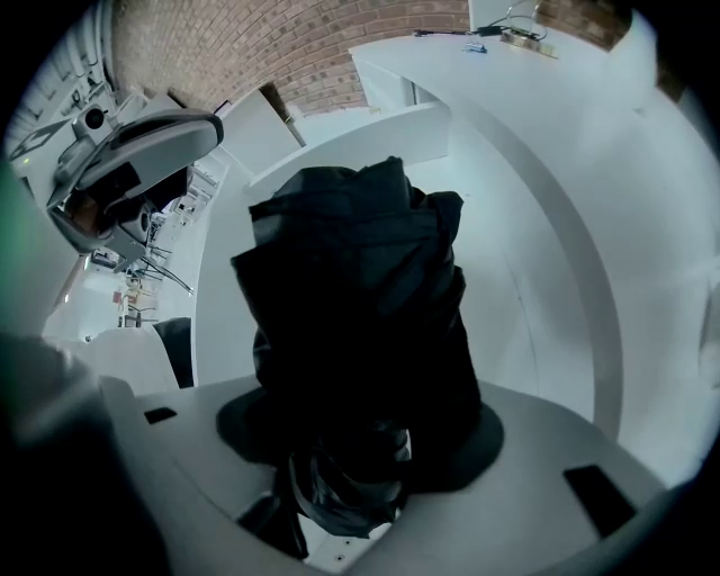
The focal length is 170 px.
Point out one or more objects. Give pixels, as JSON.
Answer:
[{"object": "black folded fabric umbrella", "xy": [353, 303]}]

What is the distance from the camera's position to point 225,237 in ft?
0.55

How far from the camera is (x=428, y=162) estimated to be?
204 millimetres

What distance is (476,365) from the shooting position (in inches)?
5.52

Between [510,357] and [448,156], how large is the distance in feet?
0.87

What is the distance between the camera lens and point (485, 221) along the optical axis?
0.16 m

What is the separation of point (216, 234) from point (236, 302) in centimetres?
8.3

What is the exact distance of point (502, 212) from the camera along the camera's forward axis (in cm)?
15.8

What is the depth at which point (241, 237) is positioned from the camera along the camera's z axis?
0.629ft

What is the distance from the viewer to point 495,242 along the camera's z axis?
6.16 inches

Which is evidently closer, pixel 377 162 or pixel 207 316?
pixel 207 316

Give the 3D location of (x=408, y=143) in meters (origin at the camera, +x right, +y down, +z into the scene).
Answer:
(0.061, -0.184, 0.177)

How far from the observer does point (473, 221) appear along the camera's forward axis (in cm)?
17.0

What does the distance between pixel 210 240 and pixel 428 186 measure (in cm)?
27.2

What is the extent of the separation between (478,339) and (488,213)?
0.473ft

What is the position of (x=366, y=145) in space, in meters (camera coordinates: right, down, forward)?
(0.006, -0.174, 0.176)

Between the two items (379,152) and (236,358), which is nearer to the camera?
(236,358)

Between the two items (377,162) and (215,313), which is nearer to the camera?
(215,313)
